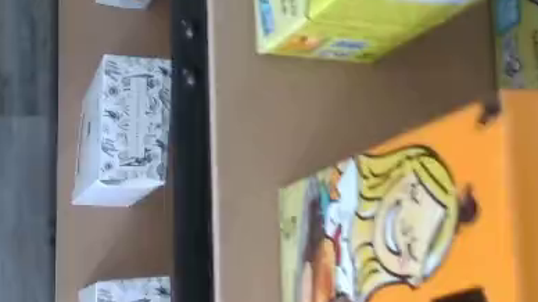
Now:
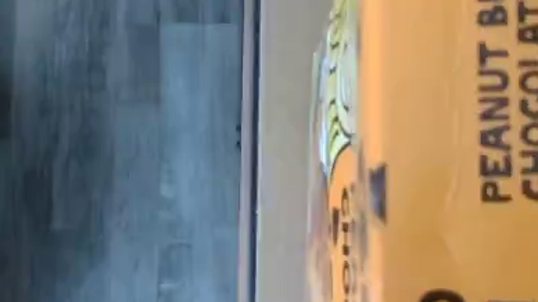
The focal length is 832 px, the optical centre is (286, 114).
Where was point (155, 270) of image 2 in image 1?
out of view
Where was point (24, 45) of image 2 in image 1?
out of view
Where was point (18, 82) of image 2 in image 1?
out of view
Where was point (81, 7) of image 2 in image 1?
out of view
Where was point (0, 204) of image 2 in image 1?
out of view
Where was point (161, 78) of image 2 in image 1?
out of view
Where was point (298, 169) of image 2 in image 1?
[256, 276]
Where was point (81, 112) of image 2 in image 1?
out of view
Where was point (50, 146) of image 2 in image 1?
out of view
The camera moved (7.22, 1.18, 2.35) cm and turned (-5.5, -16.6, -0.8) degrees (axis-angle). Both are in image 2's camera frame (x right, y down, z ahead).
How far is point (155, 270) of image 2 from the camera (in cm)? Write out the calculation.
Same point in image 1: out of view, so can't triangulate
Depth ≈ 99.0 cm
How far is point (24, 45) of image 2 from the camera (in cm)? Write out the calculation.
Same point in image 1: out of view, so can't triangulate
Depth ≈ 102.2 cm
